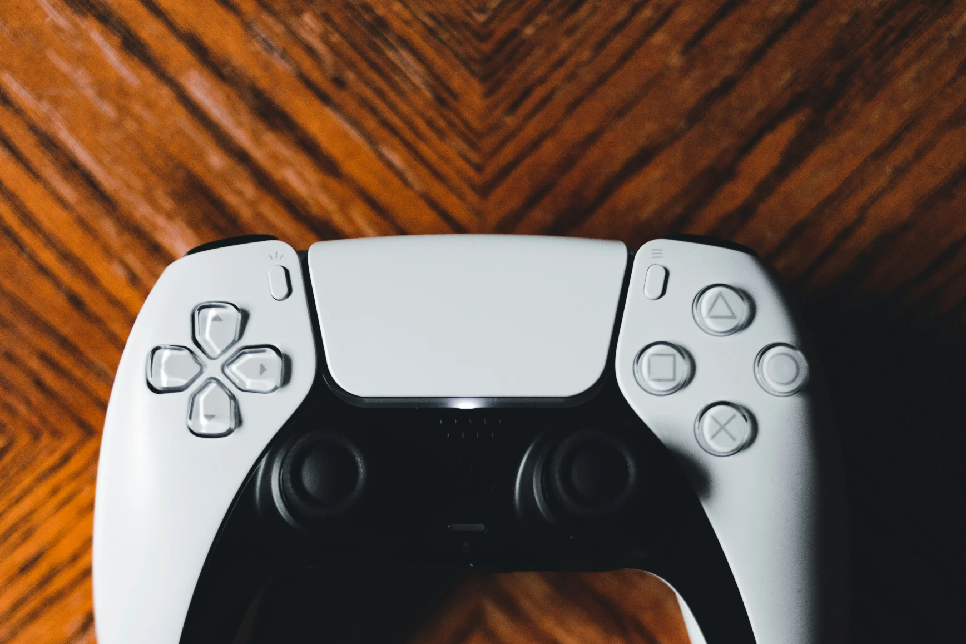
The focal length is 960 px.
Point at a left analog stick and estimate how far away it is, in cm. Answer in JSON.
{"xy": [321, 479], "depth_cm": 19.4}
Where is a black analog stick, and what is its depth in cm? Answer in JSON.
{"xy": [591, 476], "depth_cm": 19.5}
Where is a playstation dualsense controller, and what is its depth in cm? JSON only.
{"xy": [469, 455], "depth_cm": 20.7}
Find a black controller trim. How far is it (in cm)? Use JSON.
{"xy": [434, 541], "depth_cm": 20.9}
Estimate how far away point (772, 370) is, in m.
0.21
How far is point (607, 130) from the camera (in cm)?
26.1
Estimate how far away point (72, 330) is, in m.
0.26
